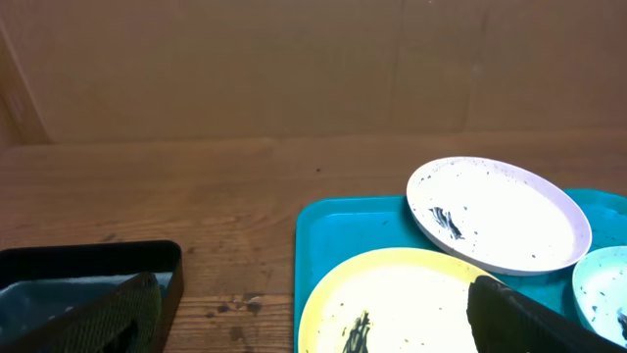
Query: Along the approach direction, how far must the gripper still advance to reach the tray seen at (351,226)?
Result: 0.242 m
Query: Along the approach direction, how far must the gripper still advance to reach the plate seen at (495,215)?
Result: 0.244 m
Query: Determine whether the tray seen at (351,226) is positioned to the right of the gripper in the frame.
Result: yes
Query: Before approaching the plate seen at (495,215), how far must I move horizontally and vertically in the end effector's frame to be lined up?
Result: right 0.212 m, down 0.131 m
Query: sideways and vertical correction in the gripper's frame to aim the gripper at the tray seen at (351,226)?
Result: right 0.043 m, down 0.144 m
